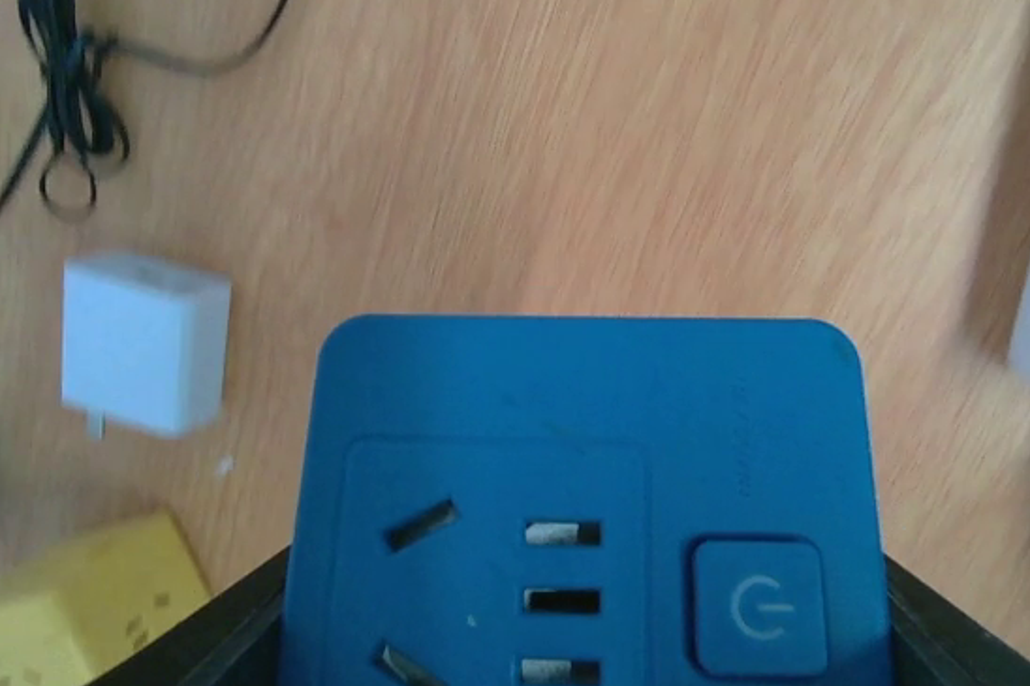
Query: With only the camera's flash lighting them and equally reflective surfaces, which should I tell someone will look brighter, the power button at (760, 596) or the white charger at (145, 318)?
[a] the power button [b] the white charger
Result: a
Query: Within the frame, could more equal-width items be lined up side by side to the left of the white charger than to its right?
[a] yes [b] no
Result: b
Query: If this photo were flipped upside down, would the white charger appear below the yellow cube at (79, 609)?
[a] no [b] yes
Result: b
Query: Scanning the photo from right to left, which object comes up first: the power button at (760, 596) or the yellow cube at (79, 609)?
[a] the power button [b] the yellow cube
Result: a
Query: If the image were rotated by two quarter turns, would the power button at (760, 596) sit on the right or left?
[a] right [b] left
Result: b
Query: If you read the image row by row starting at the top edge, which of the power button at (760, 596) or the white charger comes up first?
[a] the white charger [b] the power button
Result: a
